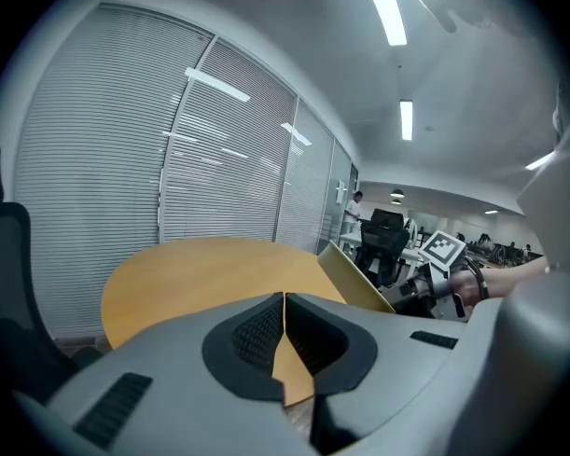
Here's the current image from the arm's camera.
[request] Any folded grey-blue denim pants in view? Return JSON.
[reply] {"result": false}
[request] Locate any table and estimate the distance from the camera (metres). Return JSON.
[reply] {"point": [201, 269], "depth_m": 0.52}
